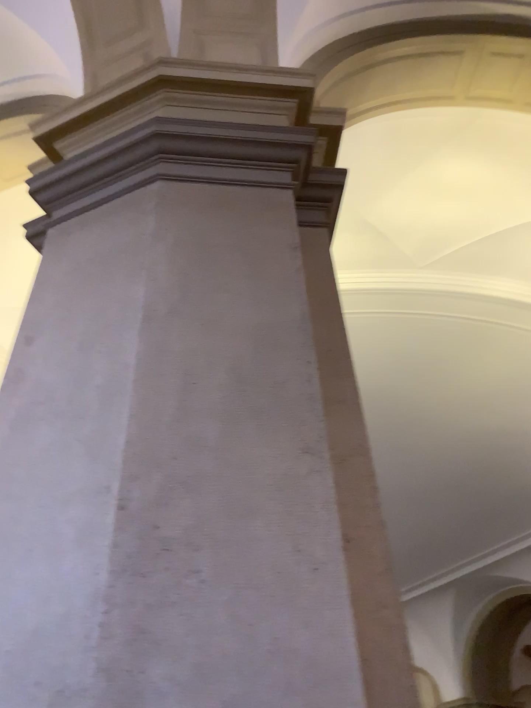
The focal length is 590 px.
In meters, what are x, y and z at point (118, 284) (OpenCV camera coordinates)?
(-0.52, -0.24, 2.06)

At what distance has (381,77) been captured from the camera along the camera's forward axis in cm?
427

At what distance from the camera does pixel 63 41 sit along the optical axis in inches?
145

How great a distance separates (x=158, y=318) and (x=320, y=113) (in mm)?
1726

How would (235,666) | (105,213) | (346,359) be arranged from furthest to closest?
(105,213), (346,359), (235,666)

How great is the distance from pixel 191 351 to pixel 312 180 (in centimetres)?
124

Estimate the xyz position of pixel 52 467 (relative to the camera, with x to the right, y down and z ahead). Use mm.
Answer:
(-587, 315, 1617)

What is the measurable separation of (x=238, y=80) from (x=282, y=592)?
7.77 feet

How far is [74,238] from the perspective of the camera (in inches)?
94.5

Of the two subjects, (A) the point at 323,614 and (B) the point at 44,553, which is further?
(B) the point at 44,553

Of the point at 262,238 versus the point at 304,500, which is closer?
the point at 304,500

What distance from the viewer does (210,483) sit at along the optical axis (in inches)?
58.9

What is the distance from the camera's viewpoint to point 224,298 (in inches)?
77.5

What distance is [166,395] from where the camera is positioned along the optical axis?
1.67 metres

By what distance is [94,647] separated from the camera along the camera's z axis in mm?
1236

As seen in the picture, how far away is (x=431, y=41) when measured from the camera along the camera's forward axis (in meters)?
4.20

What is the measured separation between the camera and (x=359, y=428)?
6.26 ft

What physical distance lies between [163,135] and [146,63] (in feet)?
3.26

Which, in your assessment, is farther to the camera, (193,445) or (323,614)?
(193,445)

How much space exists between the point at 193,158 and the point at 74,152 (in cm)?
74

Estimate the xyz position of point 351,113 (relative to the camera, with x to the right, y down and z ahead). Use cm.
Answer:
(64, -182, 449)

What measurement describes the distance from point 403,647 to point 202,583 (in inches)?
21.9

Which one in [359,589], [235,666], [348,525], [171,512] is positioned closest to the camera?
[235,666]
